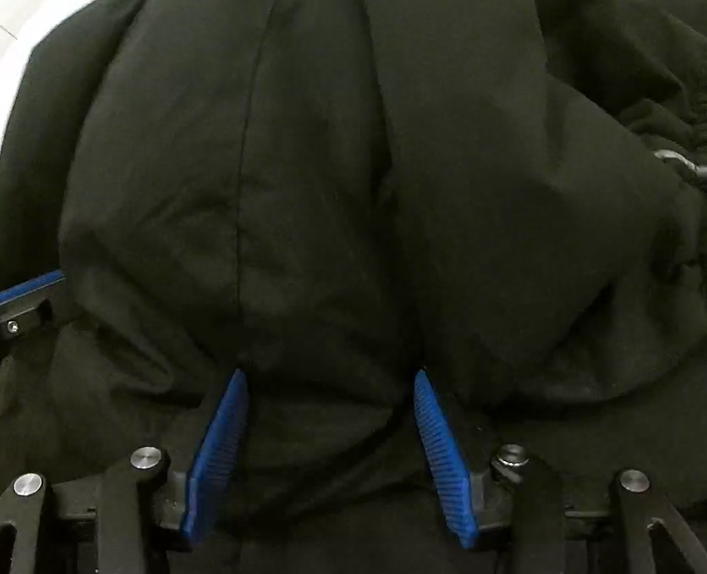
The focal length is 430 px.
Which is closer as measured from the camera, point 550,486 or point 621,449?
point 550,486

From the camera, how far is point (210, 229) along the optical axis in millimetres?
108

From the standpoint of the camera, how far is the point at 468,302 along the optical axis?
10.2 centimetres

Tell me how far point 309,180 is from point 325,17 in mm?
48

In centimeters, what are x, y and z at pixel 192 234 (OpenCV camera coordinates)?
(-4.4, -1.4, 10.9)

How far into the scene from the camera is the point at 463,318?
0.104 metres

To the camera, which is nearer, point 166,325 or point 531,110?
point 531,110

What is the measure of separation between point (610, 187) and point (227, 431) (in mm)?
108

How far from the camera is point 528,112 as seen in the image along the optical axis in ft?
0.278

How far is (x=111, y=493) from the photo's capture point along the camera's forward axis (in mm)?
64

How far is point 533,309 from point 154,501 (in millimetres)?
95

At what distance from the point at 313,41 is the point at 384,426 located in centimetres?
11.0

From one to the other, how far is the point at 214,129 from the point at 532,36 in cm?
8.7

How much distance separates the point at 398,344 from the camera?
0.115 metres

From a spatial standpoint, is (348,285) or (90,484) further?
(348,285)

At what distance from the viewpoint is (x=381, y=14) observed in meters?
0.091

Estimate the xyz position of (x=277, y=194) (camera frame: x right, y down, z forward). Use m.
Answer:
(-0.019, -0.023, 0.104)

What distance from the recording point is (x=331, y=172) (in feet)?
0.343

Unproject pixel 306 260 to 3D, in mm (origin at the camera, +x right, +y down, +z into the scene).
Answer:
(-12, -7, 106)

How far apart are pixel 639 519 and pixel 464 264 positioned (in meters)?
0.070

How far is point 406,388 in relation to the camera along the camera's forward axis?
0.393 feet
